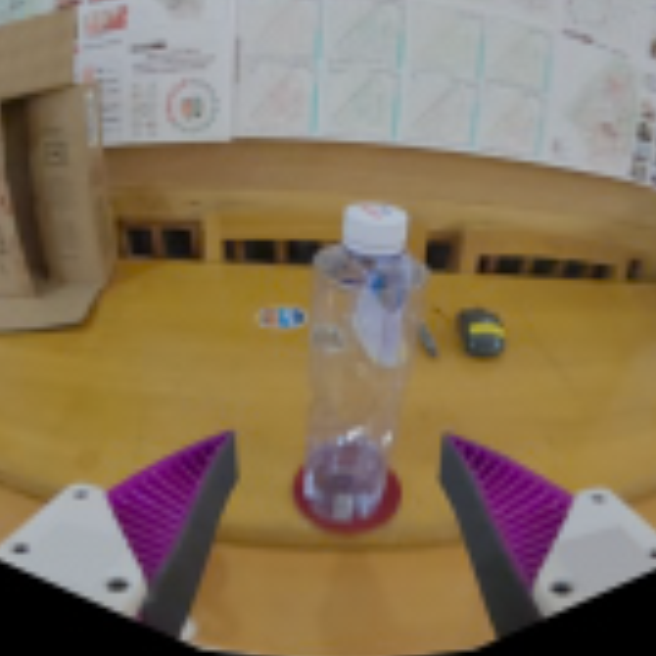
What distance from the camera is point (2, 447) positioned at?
317 mm

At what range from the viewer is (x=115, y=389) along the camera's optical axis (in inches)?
16.32

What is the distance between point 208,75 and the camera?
1.757 ft

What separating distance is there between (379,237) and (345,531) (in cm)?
23.0

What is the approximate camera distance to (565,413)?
414mm

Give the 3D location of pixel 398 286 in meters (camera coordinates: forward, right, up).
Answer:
(0.206, 0.035, 0.020)

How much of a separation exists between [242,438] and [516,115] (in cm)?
60.0

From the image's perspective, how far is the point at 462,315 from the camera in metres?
0.526

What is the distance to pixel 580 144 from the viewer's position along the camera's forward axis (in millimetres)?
586

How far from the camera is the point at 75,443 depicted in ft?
1.137

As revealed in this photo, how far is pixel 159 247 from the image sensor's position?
2.372 feet

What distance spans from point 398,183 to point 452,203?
0.322ft

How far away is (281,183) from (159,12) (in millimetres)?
349

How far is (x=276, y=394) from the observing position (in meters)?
0.434

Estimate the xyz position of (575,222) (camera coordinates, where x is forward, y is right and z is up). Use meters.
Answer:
(0.681, 0.458, 0.183)

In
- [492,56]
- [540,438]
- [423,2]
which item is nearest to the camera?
[540,438]

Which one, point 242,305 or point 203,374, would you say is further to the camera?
point 242,305

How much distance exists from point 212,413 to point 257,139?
41.9cm

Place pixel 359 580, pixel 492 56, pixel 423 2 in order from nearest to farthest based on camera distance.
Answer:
pixel 359 580, pixel 423 2, pixel 492 56

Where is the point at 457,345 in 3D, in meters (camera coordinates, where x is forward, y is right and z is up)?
(0.516, 0.160, -0.024)

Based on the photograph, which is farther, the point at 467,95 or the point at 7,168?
the point at 467,95

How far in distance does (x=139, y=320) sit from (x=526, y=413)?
47.7 centimetres
